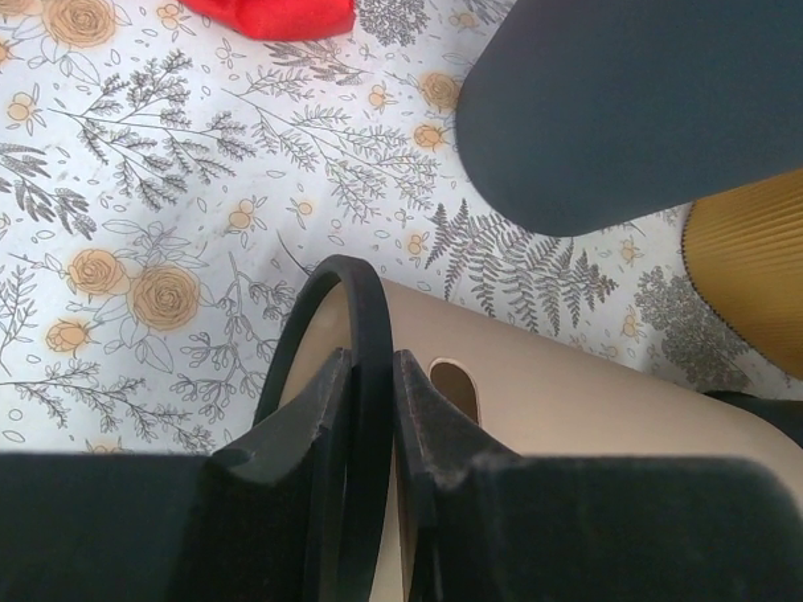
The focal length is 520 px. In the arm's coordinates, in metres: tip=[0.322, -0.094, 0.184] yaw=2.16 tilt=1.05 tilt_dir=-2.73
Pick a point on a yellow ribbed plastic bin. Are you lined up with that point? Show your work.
Yellow ribbed plastic bin: at (742, 238)
Where the gripper would land if lowered vertically: (369, 364)
Error right in the picture ≈ 0.313 m
Error up in the picture ≈ 0.094 m
Picture right, in the arm's axes = (cos(yaw), sin(yaw)) = (cos(2.16), sin(2.16)) = (-0.556, 0.831)
Picture up, in the arm's axes = (-sin(yaw), cos(yaw)) = (-0.831, -0.556)
Move = error right × picture right + error up × picture up = 0.313 × (-0.556, 0.831) + 0.094 × (-0.831, -0.556) = (-0.252, 0.208) m
Goal = tip + move = (0.322, -0.094) + (-0.252, 0.208) = (0.070, 0.114) m
Distance to move = √((-0.252)² + 0.208²) = 0.327 m
Lined up (within 0.02 m)? 0.327 ≥ 0.02, so no
